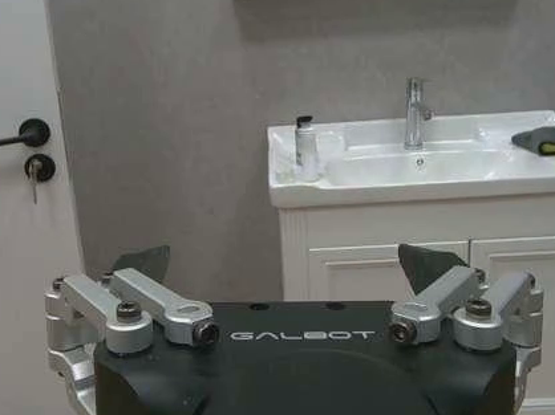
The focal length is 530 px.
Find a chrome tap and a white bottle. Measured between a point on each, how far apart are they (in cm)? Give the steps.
Chrome tap: pixel (420, 113), depth ≈ 136.7 cm
White bottle: pixel (304, 133), depth ≈ 113.1 cm
Offset across the image ≈ 32.7 cm
Depth offset = 136.7 - 113.1 = 23.6 cm
Straight-line distance = √(offset across the image² + depth offset²) = √(32.7² + 23.6²) = 40.3 cm
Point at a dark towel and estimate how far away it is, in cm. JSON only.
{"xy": [546, 142], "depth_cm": 123.7}
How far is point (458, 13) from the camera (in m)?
1.38
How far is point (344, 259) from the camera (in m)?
1.06
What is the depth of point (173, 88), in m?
1.43
